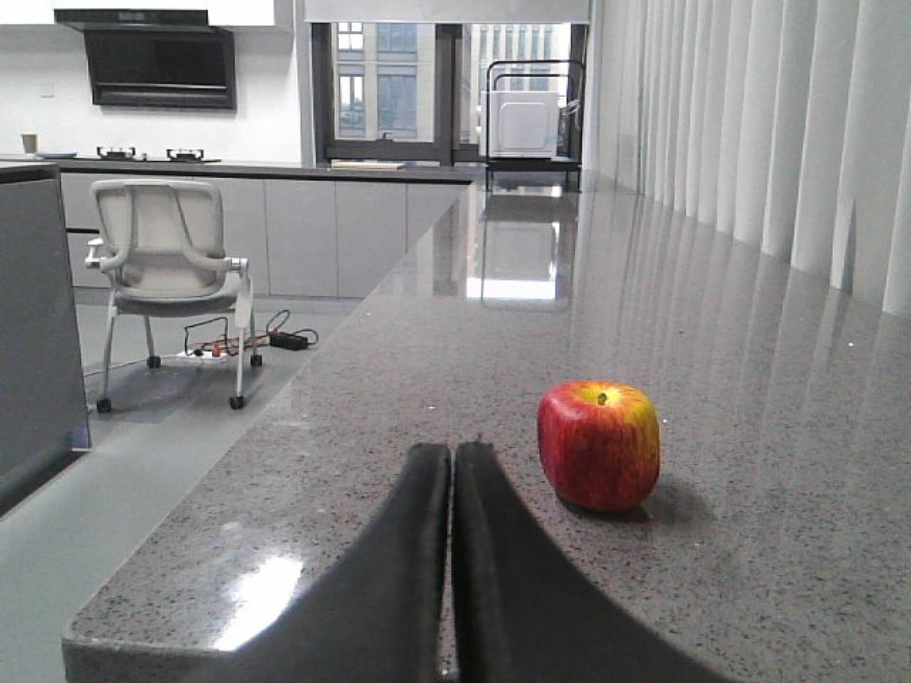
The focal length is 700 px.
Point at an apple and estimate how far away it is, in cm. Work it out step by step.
Position in the image: (598, 446)
Edge pixels: (598, 382), (598, 511)
Span in pixels = 511 − 382 = 129 px
Real span ≈ 7.4 cm
Depth = focal length × real span ÷ span in pixels = 700 × 7.4 ÷ 129 = 40.2 cm
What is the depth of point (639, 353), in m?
0.697
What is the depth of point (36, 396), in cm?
210.6
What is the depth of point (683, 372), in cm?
64.1
